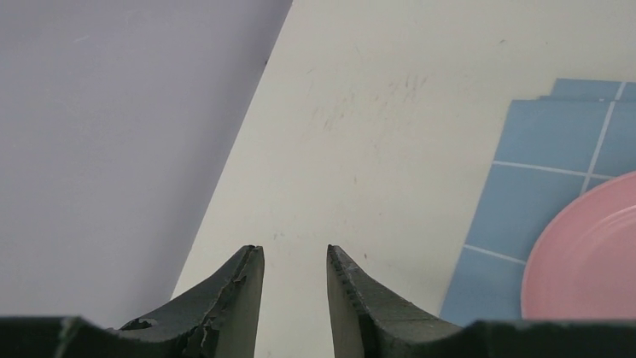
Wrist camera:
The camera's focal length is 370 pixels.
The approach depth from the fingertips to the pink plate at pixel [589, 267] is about 0.060 m.
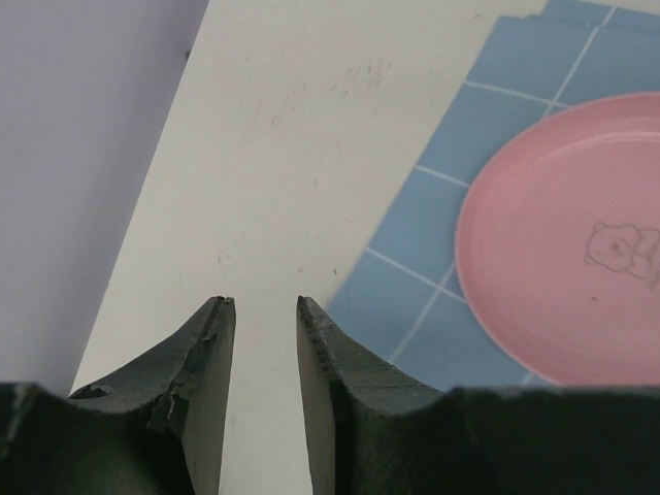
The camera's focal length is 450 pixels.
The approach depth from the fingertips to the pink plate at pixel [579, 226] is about 0.130 m.
